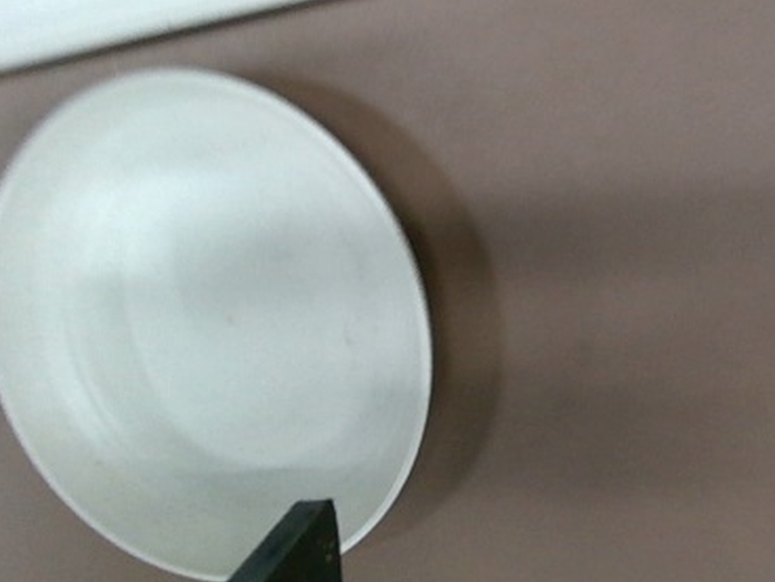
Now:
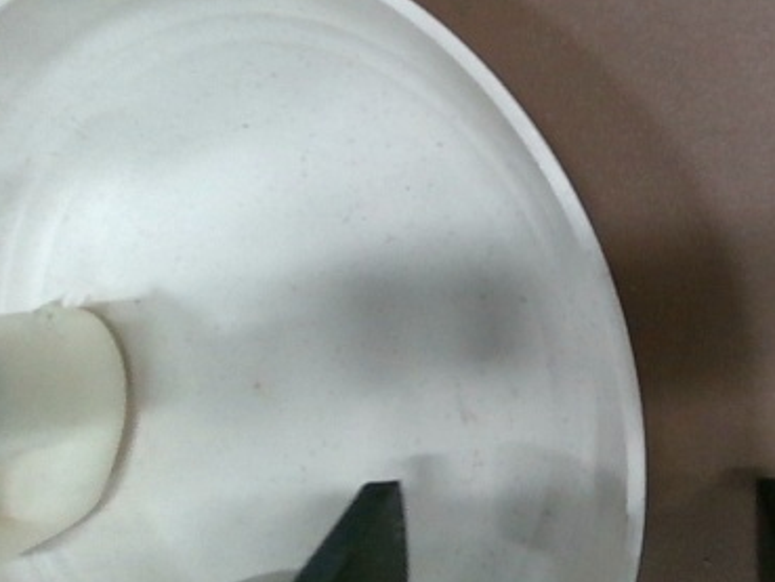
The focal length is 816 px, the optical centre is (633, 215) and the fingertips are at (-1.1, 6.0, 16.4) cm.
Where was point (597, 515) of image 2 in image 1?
[414, 395]
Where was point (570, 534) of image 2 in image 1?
[401, 404]
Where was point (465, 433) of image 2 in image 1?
[348, 352]
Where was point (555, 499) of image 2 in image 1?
[395, 387]
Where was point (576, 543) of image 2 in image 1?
[404, 408]
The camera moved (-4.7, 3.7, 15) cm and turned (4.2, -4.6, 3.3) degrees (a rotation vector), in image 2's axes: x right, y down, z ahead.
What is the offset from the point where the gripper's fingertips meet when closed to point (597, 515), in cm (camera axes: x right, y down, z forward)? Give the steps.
Same point in image 1: (414, 395)
Lens distortion: small
Corrected for the turn = (414, 395) rotated by (-4.2, 4.6, -3.3) degrees = (492, 466)
Parallax in x = 492 - 597 = -105 px
Pixels from centre = 492 - 633 = -141 px
Depth = (focal length * move right - pixels from centre * move ahead) / parallax = (816 * (-4.7) - (-141) * 15) / (-105) = (-3835.2 - (-2115)) / (-105) = -1720.2 / (-105) = 16.4 cm
Right of the camera = (x - centre x) * depth / focal length = (597 - 633) * 16.4 / 816 = -0.7 cm
Down from the camera = (y - centre y) * depth / focal length = (515 - 215) * 16.4 / 816 = 6.0 cm
Offset = (right, down, depth) - fingertips = (-0.7, 6.0, 16.4) - (-1.1, 6.0, 16.4) = (0.4, 0.0, 0.0) cm
Between the fingers? yes
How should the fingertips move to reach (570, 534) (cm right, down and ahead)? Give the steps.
Same point in image 1: (401, 404)
Lens distortion: small
Corrected for the turn = (401, 404) rotated by (-4.2, 4.6, -3.3) degrees = (479, 475)
Parallax in x = 479 - 570 = -91 px
Pixels from centre = 479 - 633 = -154 px
Depth = (focal length * move right - pixels from centre * move ahead) / parallax = (816 * (-4.7) - (-154) * 15) / (-91) = (-3835.2 - (-2310)) / (-91) = -1525.2 / (-91) = 16.8 cm
Right of the camera = (x - centre x) * depth / focal length = (570 - 633) * 16.8 / 816 = -1.3 cm
Down from the camera = (y - centre y) * depth / focal length = (534 - 215) * 16.8 / 816 = 6.6 cm
Offset = (right, down, depth) - fingertips = (-1.3, 6.6, 16.8) - (-1.1, 6.0, 16.4) = (-0.2, 0.6, 0.4) cm
Between the fingers? yes
